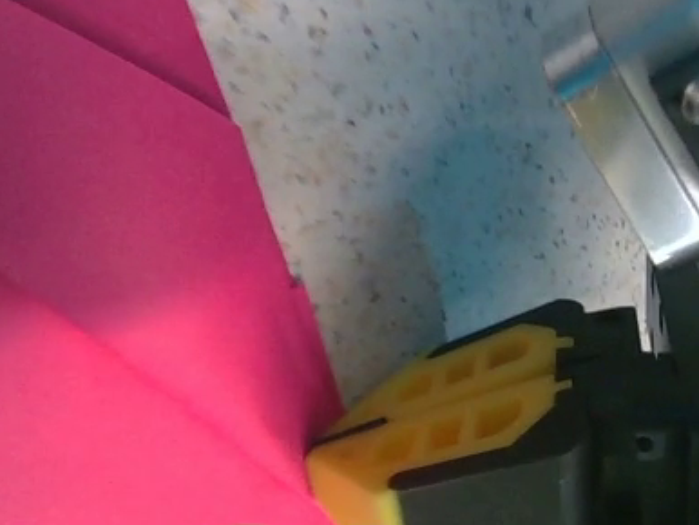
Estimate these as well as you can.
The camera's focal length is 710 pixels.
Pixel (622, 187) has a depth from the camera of 107 millimeters.
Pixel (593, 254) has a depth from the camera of 234 millimeters.
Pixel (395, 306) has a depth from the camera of 180 millimeters.
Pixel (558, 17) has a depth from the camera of 203 millimeters.
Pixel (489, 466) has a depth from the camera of 125 millimeters.
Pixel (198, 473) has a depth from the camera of 149 millimeters.
